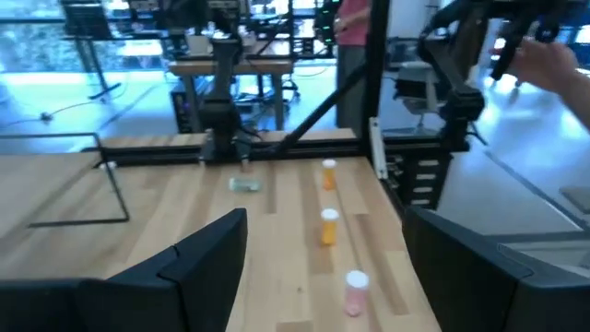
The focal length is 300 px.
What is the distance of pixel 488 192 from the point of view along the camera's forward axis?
2.168 meters

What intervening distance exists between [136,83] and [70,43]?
0.873 m

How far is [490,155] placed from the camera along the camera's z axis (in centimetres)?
265.1

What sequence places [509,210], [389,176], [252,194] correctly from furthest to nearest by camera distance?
[509,210] → [389,176] → [252,194]

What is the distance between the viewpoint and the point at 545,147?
2.790 m

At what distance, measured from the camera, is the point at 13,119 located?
10.217ft

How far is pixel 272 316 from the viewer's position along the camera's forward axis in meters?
0.396

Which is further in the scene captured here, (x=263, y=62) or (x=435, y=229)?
(x=263, y=62)

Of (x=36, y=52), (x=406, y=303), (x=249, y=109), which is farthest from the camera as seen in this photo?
(x=36, y=52)

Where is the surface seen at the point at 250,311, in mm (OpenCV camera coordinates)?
(-65, 193, 403)

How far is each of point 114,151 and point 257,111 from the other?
93.17 inches

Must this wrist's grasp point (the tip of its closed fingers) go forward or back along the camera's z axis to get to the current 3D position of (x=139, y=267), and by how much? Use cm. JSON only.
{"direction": "back", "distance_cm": 4.6}

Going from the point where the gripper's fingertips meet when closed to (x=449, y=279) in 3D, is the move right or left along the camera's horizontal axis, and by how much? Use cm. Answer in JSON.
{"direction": "right", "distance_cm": 3.0}

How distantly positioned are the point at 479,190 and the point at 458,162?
423 millimetres

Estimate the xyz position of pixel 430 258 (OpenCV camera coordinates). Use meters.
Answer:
(0.039, 0.026, 0.088)

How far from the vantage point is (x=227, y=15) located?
1.705 feet

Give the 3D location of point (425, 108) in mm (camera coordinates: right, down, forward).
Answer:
(1000, -474, 2335)

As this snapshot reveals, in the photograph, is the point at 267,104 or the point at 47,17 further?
the point at 47,17

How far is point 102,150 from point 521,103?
475.5 cm

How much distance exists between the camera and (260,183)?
681mm

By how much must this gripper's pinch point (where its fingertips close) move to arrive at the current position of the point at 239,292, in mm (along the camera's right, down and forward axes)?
(-95, 159, 318)

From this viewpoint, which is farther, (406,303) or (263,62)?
(263,62)

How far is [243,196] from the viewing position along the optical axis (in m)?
0.635

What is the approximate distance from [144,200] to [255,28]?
6.996ft

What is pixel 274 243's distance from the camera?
1.691 ft

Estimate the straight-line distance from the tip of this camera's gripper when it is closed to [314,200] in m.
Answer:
0.516

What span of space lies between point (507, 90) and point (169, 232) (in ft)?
17.003
